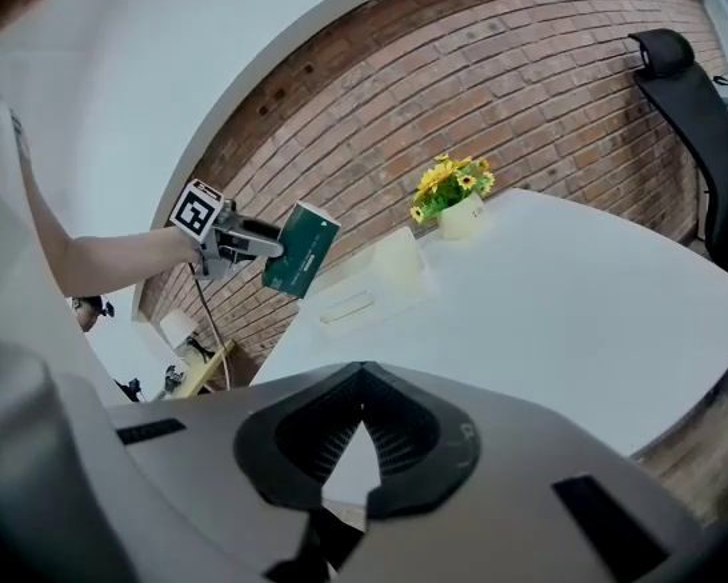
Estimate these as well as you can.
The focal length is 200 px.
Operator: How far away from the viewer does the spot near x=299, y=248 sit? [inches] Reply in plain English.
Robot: The depth of the spot near x=299, y=248 is 13.4 inches.
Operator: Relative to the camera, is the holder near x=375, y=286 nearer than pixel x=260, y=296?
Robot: yes
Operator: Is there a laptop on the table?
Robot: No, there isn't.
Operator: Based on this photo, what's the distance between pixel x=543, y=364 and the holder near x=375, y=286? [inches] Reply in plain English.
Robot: Measured in 3D, the distance from pixel x=543, y=364 to the holder near x=375, y=286 is 9.6 inches.
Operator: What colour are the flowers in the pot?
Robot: Yellow
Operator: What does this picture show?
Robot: A wrist-camera view of a white table by a brick wall, with a pot of flowers on it and a person's arm with a gripper holding a dark green box or book at the left.
